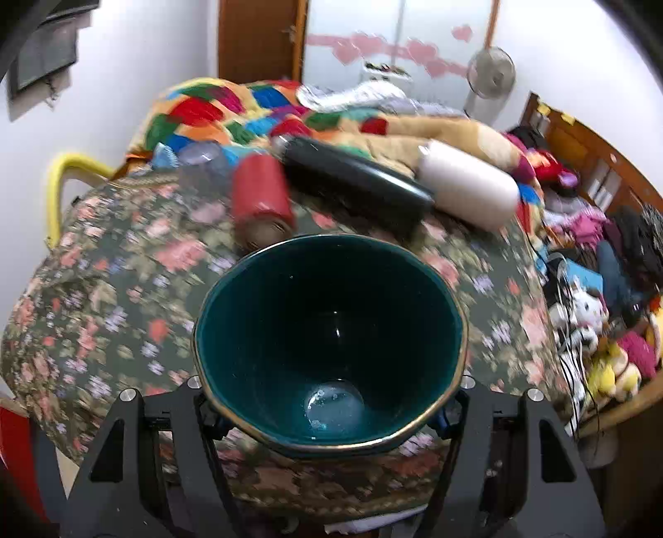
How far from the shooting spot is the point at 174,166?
0.47 meters

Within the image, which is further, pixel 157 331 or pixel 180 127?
pixel 180 127

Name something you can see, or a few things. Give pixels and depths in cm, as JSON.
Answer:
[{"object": "dark teal cup", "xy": [331, 343], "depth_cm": 13.0}, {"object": "floral-covered table", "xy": [116, 298], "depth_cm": 19.6}]

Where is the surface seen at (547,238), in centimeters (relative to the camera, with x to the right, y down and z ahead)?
(78.0, -10.4, 67.1)

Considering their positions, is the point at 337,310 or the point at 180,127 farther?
the point at 180,127

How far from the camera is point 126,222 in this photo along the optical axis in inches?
10.88

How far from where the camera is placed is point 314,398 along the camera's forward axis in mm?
130

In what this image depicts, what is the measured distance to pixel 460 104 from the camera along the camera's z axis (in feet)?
5.52

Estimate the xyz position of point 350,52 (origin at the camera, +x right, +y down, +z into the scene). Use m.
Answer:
(0.144, -1.660, 1.452)

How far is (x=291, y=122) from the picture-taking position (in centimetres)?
60.7

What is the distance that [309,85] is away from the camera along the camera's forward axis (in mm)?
867

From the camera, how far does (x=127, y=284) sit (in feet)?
0.68

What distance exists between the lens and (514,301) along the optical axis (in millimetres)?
236

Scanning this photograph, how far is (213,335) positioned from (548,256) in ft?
2.85

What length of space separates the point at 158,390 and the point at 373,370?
0.17 m

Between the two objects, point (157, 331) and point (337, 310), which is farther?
point (157, 331)

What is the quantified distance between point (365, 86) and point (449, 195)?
852 millimetres

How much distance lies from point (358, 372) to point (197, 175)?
0.797 feet
